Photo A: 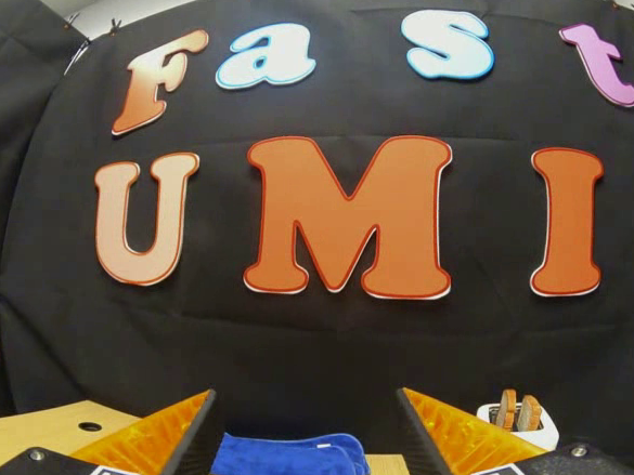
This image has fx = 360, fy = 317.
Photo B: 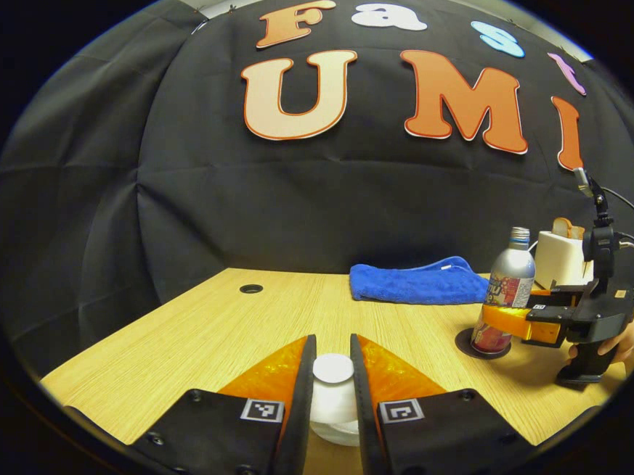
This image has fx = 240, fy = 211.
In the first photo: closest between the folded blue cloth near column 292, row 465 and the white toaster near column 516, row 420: The white toaster
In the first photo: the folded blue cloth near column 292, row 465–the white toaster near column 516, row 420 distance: 43.1 cm
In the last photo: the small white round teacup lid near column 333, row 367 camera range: 10.5 cm
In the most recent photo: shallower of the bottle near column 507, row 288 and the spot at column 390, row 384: The spot at column 390, row 384
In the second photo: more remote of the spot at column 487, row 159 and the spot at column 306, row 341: The spot at column 487, row 159
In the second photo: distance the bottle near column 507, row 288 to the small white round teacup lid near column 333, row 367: 23.8 cm
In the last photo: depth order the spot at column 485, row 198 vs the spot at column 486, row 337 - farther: The spot at column 485, row 198
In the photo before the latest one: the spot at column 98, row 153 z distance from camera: 78.5 cm
